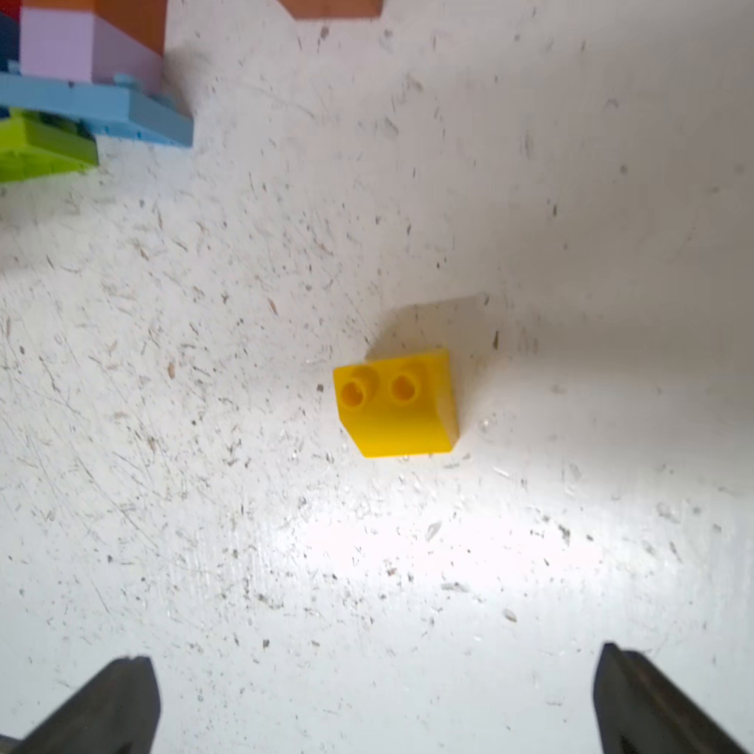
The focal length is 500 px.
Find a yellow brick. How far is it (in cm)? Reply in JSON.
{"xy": [396, 394], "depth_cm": 14.8}
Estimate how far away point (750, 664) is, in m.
0.159
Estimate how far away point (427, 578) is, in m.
0.188
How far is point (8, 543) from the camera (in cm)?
25.6
